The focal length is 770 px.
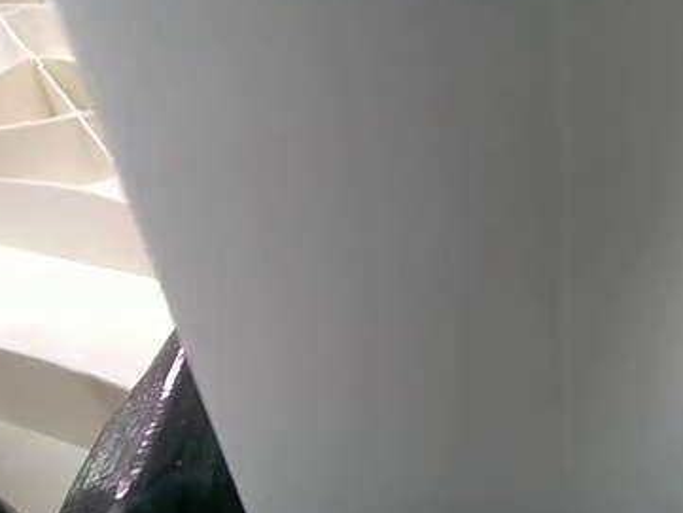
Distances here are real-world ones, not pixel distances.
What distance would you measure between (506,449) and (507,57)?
2.6cm

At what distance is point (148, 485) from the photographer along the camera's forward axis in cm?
5.9

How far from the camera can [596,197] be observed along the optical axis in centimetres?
5.0

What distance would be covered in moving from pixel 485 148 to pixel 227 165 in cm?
1.7

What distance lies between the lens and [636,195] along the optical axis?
51mm

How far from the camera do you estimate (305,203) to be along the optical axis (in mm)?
51

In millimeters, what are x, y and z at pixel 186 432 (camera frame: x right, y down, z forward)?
(-12, 14, 63)

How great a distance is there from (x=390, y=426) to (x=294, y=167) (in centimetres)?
1.9

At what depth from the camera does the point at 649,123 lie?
4.8 cm

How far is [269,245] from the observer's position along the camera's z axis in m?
0.053

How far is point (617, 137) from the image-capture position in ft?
0.159

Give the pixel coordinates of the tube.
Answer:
(432, 144)

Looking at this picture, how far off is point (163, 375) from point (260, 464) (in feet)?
0.054

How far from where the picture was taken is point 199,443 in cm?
6.2

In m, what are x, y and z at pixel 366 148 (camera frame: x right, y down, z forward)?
(0.002, -0.007, 0.048)
